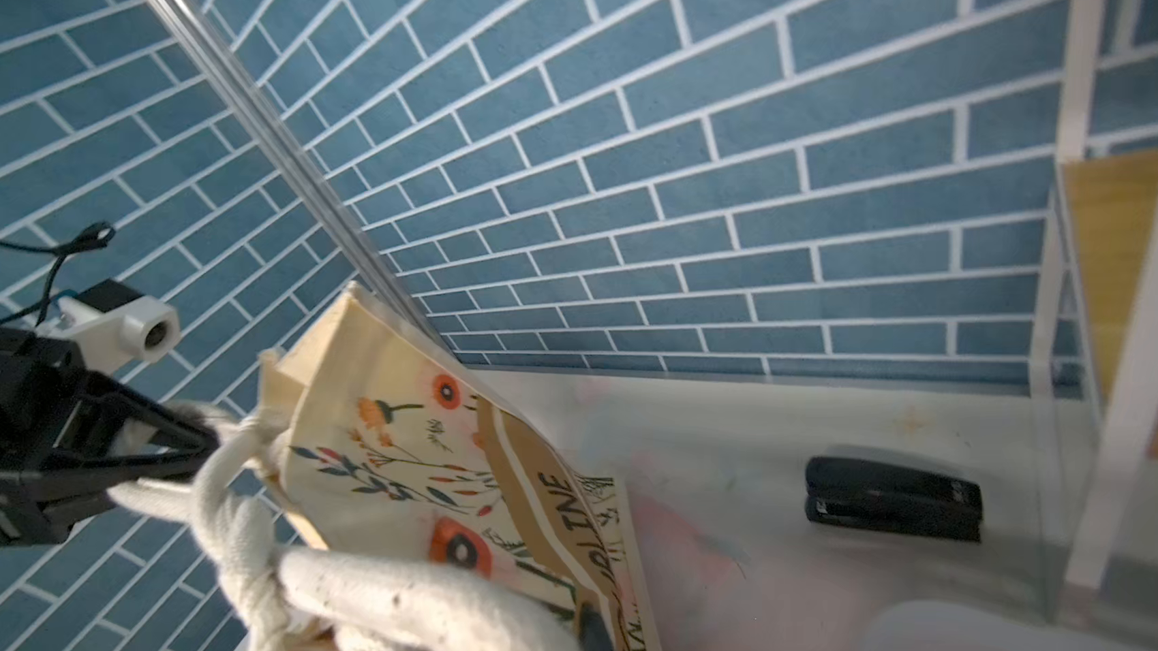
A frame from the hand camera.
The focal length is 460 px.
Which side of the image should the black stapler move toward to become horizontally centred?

left

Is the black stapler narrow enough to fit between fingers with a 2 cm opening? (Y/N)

N

